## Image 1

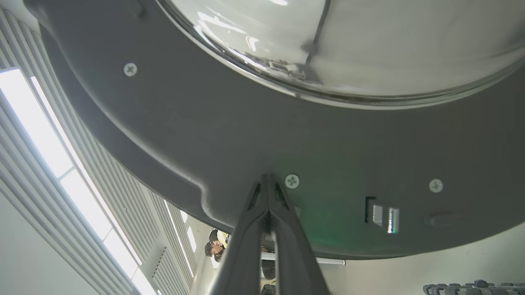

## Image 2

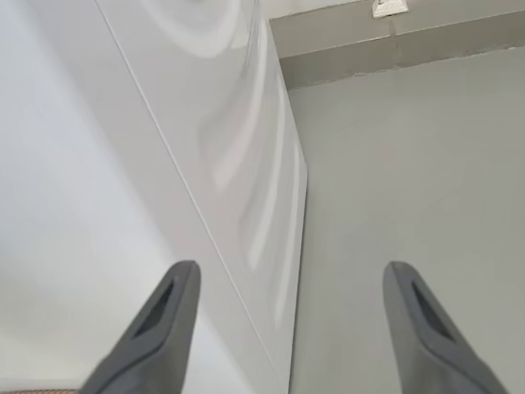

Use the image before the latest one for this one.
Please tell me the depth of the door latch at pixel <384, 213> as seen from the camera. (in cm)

10.3 centimetres

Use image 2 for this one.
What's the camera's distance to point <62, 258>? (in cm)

28.2 centimetres

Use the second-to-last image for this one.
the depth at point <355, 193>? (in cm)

10.1 centimetres

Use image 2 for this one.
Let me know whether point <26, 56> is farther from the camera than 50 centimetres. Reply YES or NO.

NO

